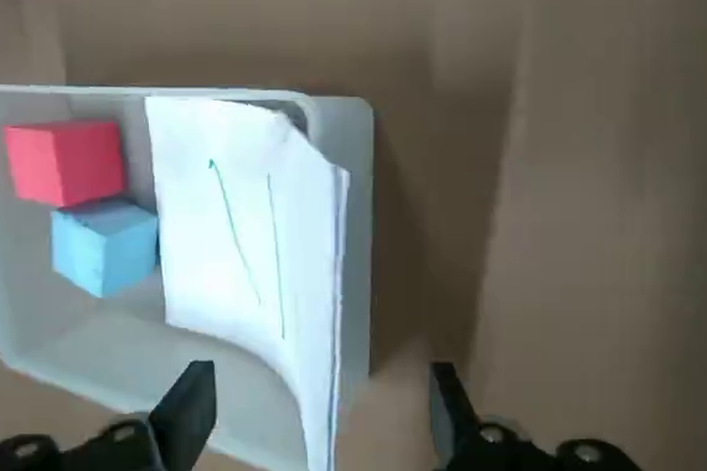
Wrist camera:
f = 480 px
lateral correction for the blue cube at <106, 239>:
left
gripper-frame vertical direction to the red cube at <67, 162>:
up
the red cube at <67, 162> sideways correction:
22.0 centimetres left
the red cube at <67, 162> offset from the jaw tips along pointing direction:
23.2 centimetres
